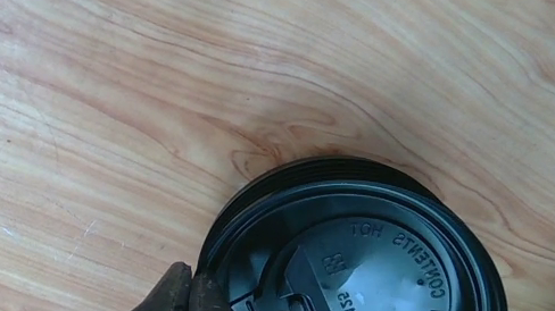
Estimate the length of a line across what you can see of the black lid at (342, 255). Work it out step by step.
Actual size ≈ 8.7 cm
Edges: (208, 234), (500, 280)
Size in pixels = √((500 − 208)² + (280 − 234)²) = 296 px
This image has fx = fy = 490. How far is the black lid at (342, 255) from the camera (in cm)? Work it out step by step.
Depth = focal length × actual size / size in pixels = 490 × 8.7 / 296 = 14.4 cm
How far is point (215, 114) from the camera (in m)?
0.163
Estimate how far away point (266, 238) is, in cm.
14.4
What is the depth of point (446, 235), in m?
0.139
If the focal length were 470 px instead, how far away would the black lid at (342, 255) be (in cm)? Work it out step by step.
Depth = focal length × actual size / size in pixels = 470 × 8.7 / 296 = 13.8 cm
